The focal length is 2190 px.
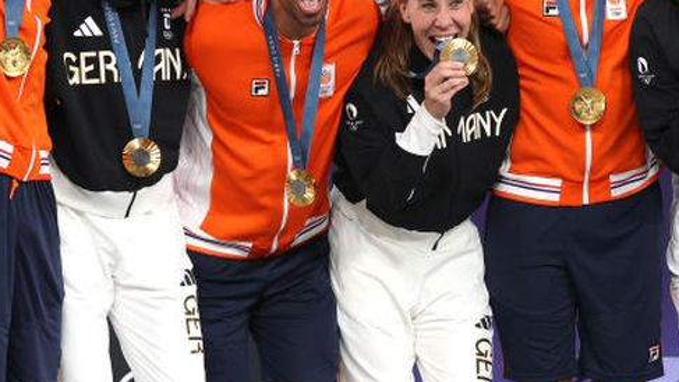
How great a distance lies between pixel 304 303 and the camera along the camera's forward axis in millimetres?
6740

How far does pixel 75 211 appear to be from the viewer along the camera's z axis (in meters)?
6.44

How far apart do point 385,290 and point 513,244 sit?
0.43 metres

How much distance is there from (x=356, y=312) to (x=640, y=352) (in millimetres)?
899

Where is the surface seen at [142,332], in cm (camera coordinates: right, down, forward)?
(-57, 41, 646)

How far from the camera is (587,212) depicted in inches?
265

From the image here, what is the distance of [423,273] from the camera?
671 centimetres

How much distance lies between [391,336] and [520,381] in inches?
18.0

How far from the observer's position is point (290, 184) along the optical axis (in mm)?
6606

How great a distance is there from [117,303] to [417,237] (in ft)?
3.08

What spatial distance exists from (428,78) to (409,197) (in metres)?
0.41

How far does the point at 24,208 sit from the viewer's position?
240 inches

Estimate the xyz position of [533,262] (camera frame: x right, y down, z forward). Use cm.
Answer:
(60, 22, 676)

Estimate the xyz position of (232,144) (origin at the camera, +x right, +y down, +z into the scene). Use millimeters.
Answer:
(-326, -143, 6675)

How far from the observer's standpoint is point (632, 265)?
681 cm

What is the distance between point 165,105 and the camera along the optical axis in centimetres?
650

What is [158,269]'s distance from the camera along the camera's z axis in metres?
6.46

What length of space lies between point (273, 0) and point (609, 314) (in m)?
1.42
